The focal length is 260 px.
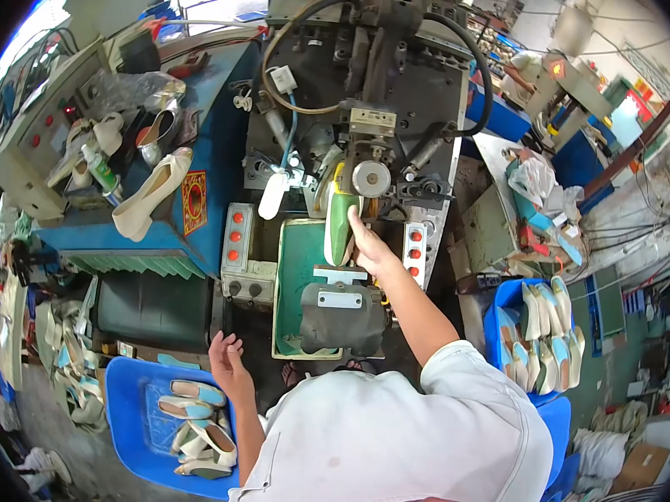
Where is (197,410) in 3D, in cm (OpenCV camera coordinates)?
(-47.2, 53.8, 65.3)

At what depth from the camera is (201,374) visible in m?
0.701

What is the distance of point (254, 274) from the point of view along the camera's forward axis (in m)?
0.805

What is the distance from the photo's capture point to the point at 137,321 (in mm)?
777

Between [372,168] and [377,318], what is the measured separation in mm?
326

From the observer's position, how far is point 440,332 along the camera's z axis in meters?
0.437

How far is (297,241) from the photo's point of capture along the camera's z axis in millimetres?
765

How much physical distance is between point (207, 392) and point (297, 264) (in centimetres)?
56.5

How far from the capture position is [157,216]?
1.474 ft

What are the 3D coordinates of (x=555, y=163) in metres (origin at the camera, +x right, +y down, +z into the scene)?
(1.689, -0.687, 1.335)

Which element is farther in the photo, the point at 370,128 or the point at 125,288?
the point at 125,288

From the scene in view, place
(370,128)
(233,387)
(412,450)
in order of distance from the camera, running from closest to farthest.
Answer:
1. (412,450)
2. (370,128)
3. (233,387)

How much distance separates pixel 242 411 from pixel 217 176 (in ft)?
2.184

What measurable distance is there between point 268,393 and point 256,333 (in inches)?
15.29

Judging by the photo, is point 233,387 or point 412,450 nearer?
point 412,450

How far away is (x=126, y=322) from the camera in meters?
0.770

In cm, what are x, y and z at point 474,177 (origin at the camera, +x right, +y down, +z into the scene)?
(78.2, -41.7, 124.7)

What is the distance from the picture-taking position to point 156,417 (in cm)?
69.9

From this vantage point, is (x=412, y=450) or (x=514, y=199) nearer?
(x=412, y=450)

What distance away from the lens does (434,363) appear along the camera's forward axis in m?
0.400

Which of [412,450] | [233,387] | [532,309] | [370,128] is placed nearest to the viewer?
[412,450]

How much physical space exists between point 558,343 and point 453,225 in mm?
755

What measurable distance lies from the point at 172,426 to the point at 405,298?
1050 mm
